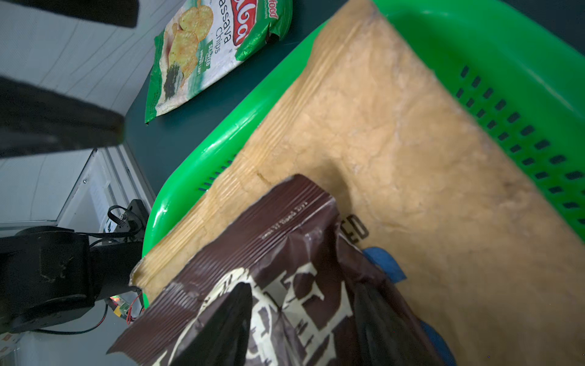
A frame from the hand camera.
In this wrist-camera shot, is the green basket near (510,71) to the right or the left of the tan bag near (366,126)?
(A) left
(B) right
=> (B) right
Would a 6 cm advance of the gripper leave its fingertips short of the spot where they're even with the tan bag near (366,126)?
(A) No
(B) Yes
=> (A) No
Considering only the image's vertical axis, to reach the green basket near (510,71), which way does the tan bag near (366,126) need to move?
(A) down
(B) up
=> (B) up
